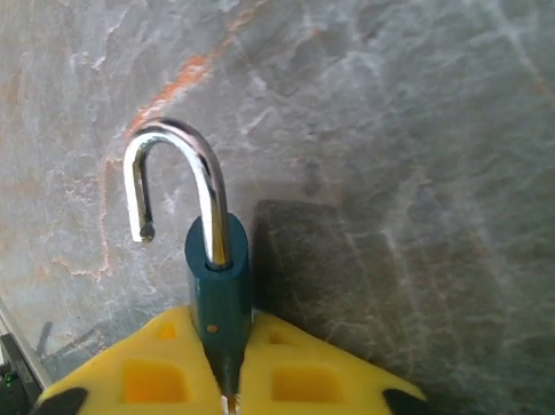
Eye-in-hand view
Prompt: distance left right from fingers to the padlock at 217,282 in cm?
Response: Left 0.3 cm

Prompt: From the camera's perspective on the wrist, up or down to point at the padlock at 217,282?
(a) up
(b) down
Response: a

